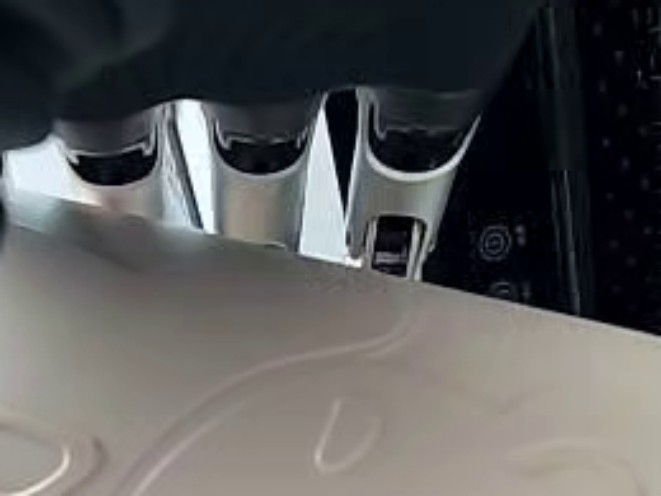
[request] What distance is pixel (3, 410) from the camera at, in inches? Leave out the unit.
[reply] 3.5
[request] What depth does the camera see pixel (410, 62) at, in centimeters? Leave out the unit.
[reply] 8.9
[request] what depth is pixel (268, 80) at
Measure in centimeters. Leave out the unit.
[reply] 8.5
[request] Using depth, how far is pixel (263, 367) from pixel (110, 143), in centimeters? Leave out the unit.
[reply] 5.4
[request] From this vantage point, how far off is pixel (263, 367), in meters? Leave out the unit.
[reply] 0.093
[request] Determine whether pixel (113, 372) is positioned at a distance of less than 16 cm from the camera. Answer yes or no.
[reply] yes
